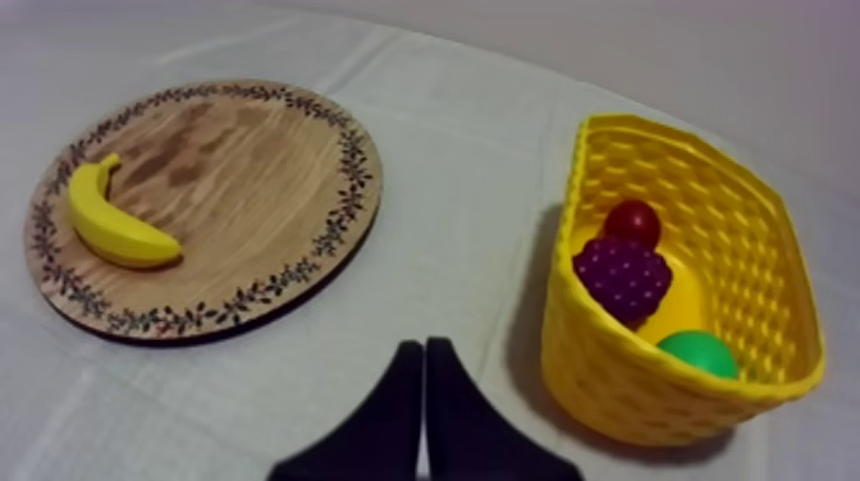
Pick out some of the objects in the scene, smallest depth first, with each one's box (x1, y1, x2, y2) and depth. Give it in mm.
green ball: [658, 330, 738, 379], 271 mm
yellow toy banana: [68, 154, 182, 269], 275 mm
purple toy grapes: [573, 237, 672, 325], 310 mm
yellow basket: [541, 115, 825, 446], 355 mm
red ball: [604, 200, 660, 249], 357 mm
round wooden board: [24, 81, 381, 342], 365 mm

